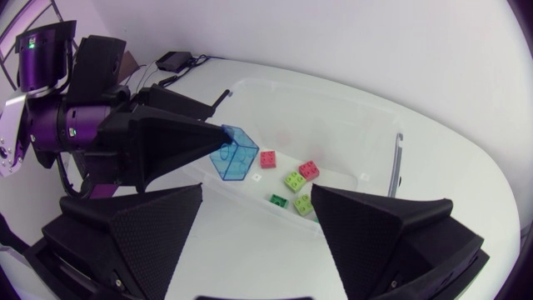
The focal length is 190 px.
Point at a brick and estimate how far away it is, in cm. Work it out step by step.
Position in the image: (234, 154)
Edge pixels: (223, 180), (243, 130)
Size in pixels = sqrt((243 - 223)^2 + (180 - 130)^2) = 54 px
Actual size ≈ 4.2 cm
Depth = focal length * actual size / size in pixels = 190 * 4.2 / 54 = 14.8 cm
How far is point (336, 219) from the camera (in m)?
0.077
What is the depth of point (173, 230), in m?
0.071
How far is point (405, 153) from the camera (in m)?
0.343
